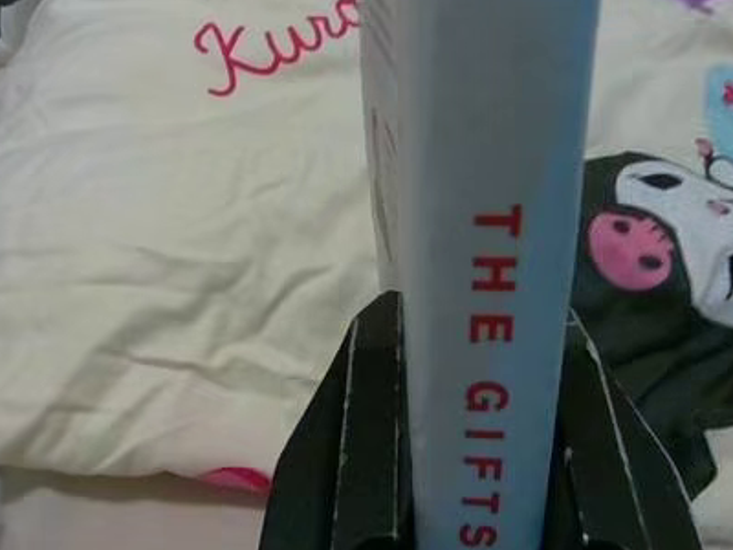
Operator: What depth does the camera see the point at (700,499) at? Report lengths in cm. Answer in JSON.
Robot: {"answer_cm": 29.9}
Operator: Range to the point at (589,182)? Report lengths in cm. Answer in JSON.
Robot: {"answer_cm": 34.9}
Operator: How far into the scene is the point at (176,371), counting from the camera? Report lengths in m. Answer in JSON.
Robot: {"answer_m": 0.295}
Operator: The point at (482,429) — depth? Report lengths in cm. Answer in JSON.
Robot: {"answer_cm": 6.5}
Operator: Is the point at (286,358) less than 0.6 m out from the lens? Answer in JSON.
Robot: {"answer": true}
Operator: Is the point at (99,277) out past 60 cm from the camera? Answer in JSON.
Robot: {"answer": false}
